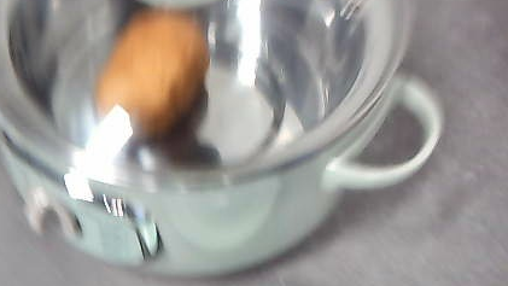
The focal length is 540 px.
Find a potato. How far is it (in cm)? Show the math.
Position in the image: (152, 75)
Edges: (113, 51), (198, 93)
Apparent size = sqrt((198 - 113)**2 + (93 - 51)**2) = 95 px
Real size ~ 6.0 cm
Distance = focal length * real size / apparent size = 540 * 6.0 / 95 = 34.1 cm
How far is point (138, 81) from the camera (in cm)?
33.1
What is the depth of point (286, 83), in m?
0.39
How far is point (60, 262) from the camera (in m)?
0.39
